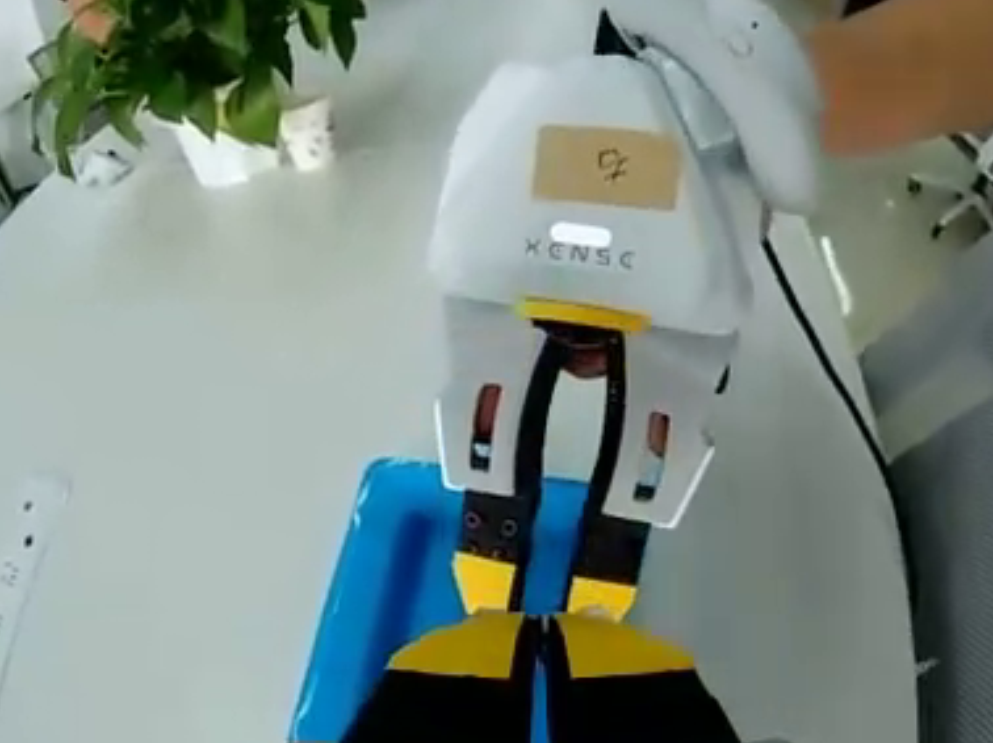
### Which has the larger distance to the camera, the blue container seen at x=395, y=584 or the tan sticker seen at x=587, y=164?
blue container

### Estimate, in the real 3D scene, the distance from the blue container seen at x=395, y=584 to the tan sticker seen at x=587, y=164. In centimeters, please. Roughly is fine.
25

